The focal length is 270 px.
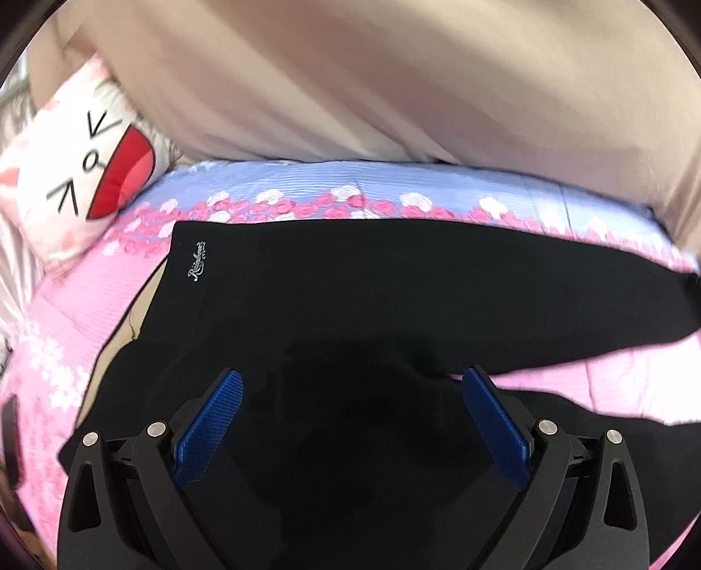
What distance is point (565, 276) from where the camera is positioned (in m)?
0.21

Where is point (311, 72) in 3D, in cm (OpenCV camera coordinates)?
(-4.5, -24.3, 24.3)

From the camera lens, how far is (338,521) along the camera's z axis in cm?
10.9

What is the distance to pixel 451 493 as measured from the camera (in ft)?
0.38

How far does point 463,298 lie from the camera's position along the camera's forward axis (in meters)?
0.20

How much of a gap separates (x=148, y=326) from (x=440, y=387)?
0.822ft

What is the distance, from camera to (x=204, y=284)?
22.8 centimetres

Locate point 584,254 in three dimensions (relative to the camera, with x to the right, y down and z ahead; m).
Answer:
(0.265, -0.037, 0.226)

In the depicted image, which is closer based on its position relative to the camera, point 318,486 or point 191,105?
point 318,486

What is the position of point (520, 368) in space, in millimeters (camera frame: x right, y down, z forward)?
(126, 61, 168)

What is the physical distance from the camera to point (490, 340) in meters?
0.18

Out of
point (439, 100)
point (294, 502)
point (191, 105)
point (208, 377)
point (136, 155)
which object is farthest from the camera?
point (136, 155)

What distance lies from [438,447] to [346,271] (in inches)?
5.83

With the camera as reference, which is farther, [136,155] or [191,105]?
[136,155]

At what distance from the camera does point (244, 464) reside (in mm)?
133

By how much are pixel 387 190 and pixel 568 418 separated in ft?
1.00

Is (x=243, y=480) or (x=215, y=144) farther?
(x=215, y=144)

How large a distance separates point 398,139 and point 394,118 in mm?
36

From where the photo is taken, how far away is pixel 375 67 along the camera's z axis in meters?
0.22

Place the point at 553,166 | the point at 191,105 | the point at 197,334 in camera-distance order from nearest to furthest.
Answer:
the point at 197,334
the point at 553,166
the point at 191,105

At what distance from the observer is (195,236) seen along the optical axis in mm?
262

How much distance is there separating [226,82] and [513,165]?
0.39 meters

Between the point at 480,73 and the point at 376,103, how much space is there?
12.7cm
